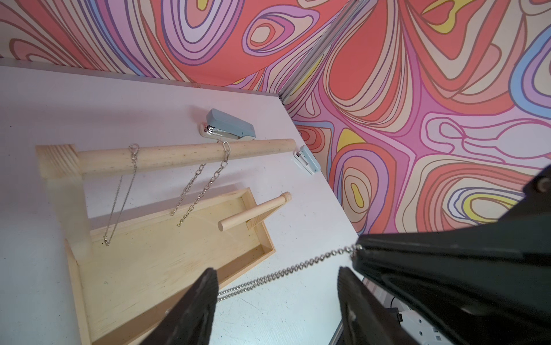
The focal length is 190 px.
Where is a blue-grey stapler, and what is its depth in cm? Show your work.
Pixel: (222, 127)
Opposite edges: (206, 122), (254, 132)
Size in the image = √((254 - 206)² + (132 - 122)²) = 49 px
Real size ≈ 13.4 cm
Depth = focal length · real size / size in the image = 190 · 13.4 / 49 = 52.0 cm
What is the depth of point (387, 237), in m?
0.087
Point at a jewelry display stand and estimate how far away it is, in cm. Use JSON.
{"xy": [131, 278], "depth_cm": 28.8}
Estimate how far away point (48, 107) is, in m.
0.326
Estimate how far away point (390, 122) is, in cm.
63.8
